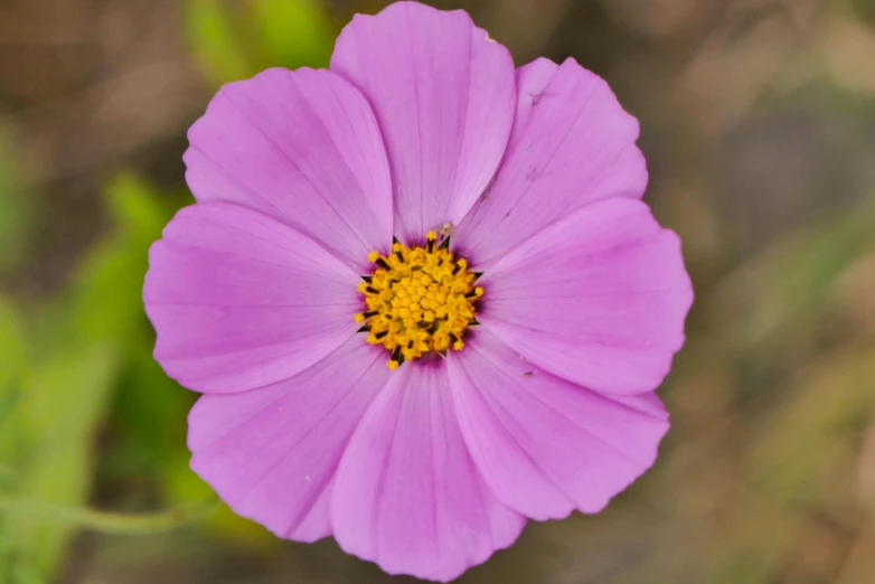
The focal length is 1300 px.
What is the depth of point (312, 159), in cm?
16.0
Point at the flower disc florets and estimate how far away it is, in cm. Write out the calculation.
Pixel: (419, 300)
Opposite edges: (383, 345), (453, 254)
Size in pixels = √((453 - 383)² + (345 - 254)²) = 115 px
Actual size ≈ 1.5 cm
Distance from the camera = focal length × actual size / size in pixels = 1300 × 1.5 / 115 = 17.0 cm
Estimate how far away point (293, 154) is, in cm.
15.9
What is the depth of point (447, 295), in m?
0.16
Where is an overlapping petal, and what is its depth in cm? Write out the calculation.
Pixel: (548, 432)
Opposite edges: (450, 383), (642, 472)
Size in pixels = √((642 - 450)² + (472 - 383)²) = 212 px
Actual size ≈ 2.6 cm
Distance from the camera = focal length × actual size / size in pixels = 1300 × 2.6 / 212 = 15.9 cm
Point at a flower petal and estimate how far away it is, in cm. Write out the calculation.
Pixel: (416, 486)
Opposite edges: (394, 376), (439, 580)
Size in pixels = √((439 - 394)² + (580 - 376)²) = 209 px
Actual size ≈ 2.5 cm
Distance from the camera = focal length × actual size / size in pixels = 1300 × 2.5 / 209 = 15.6 cm
